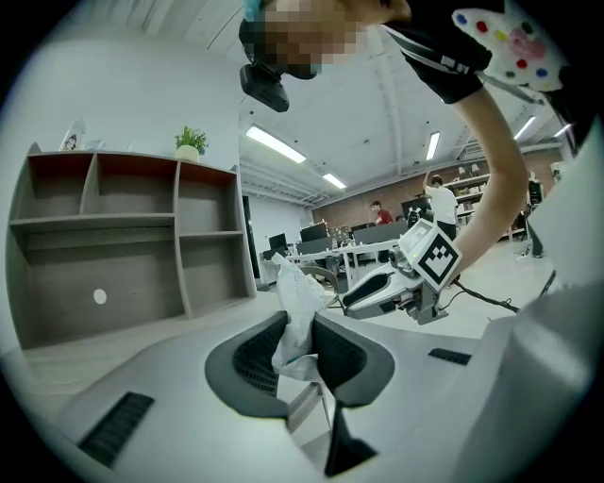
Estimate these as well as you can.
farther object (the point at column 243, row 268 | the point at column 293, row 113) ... The point at column 293, row 113
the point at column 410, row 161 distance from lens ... 3.29 m
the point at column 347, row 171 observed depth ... 3.69 m
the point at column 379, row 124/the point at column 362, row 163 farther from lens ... The point at column 362, row 163
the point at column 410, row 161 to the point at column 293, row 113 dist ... 3.71 m
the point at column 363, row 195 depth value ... 4.39 m
